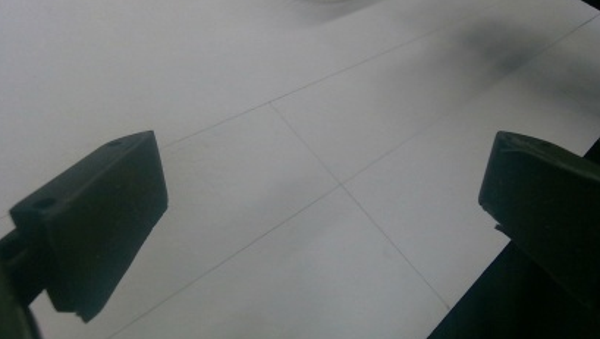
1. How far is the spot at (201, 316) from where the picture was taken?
17.5 cm
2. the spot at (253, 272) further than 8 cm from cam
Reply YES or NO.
YES
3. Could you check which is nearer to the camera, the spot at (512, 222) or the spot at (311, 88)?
the spot at (512, 222)
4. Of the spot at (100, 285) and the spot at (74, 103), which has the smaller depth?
the spot at (100, 285)
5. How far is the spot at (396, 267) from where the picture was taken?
21.0 cm
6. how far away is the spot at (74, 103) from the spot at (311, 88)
18.5 cm
